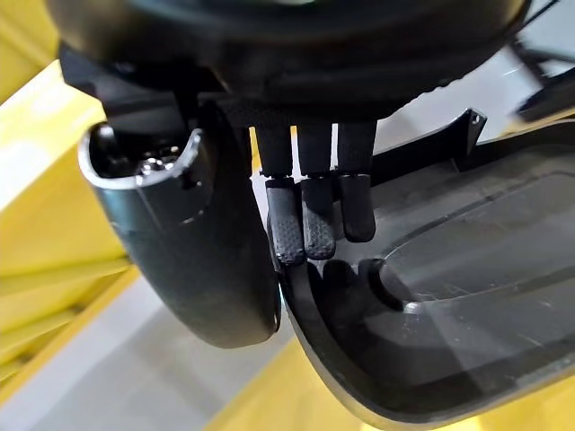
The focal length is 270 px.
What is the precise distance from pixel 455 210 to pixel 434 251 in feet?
0.150

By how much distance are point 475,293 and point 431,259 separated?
1.08 inches

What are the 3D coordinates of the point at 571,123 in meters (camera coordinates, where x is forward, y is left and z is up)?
(0.210, -0.224, 0.078)

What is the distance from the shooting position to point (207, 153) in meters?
0.060

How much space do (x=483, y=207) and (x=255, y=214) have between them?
17.8cm

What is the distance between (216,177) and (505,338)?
138 millimetres

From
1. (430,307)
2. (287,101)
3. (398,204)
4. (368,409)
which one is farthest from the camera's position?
(398,204)

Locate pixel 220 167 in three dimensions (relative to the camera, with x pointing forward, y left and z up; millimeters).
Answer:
(65, 16, 13)

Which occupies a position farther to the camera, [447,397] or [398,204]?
[398,204]

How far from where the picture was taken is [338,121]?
78 millimetres

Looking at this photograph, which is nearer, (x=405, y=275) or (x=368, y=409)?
(x=368, y=409)

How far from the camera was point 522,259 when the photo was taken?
152mm

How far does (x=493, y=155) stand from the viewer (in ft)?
0.714

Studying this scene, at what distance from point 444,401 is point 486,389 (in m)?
0.017

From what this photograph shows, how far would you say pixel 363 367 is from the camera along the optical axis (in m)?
0.116

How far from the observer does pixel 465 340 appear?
0.120 metres

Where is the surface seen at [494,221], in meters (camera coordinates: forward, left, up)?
(0.176, -0.134, 0.001)

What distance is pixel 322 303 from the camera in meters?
0.142

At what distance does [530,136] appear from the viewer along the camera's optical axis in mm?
217

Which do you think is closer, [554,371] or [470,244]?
[554,371]

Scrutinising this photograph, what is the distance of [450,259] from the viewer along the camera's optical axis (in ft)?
0.515

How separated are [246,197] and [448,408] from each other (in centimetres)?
10.3

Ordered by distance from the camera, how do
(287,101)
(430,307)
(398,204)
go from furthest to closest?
(398,204) > (430,307) > (287,101)
